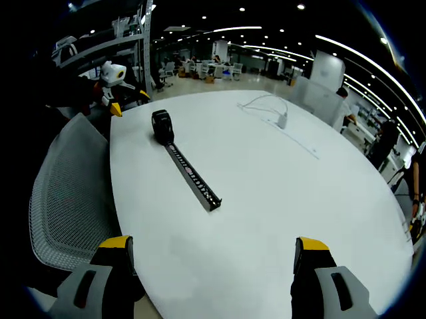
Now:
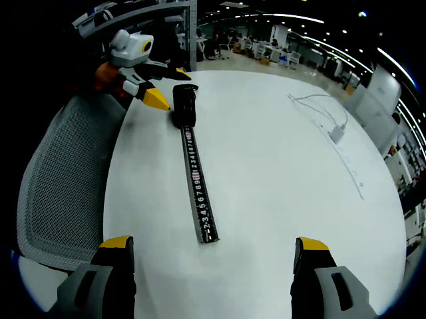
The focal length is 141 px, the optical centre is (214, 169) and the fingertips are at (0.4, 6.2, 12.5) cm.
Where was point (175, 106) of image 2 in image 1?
[154, 129]
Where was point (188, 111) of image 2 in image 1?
[168, 130]
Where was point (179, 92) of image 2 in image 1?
[157, 117]
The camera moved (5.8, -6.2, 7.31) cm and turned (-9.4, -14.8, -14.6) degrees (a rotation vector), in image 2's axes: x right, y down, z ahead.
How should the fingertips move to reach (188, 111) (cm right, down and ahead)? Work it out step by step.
In image 1: (168, 130)
Lens distortion: small
Corrected for the turn = (168, 130) rotated by (9.4, 14.8, 14.6) degrees = (218, 100)
Shift in x = 218 - 188 = 30 px
Pixels from centre = 218 - 214 = 4 px
Depth = (focal length * move right - pixels from centre * move ahead) / shift = (141 * 5.8 - 4 * 7.31) / 30 = (817.8 - 29.24) / 30 = 788.56 / 30 = 26.3 cm
Right of the camera ≈ -5.3 cm
Down from the camera ≈ -11.5 cm
From the fingertips = (right, down, depth) - fingertips = (-5.3, -11.5, 26.3) - (0.4, 6.2, 12.5) = (-5.7, -17.7, 13.8) cm
Between the fingers? no
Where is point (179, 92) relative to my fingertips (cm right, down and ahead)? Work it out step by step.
In image 1: (157, 117)
Lens distortion: significant, but it mostly cancels in the depth
Corrected for the turn = (157, 117) rotated by (9.4, 14.8, 14.6) degrees = (211, 84)
Shift in x = 211 - 179 = 32 px
Pixels from centre = 211 - 214 = -3 px
Depth = (focal length * move right - pixels from centre * move ahead) / shift = (141 * 5.8 - (-3) * 7.31) / 32 = (817.8 - (-21.93)) / 32 = 839.73 / 32 = 26.2 cm
Right of the camera ≈ -7.4 cm
Down from the camera ≈ -16.3 cm
From the fingertips = (right, down, depth) - fingertips = (-7.4, -16.3, 26.2) - (0.4, 6.2, 12.5) = (-7.8, -22.5, 13.7) cm
Between the fingers? no
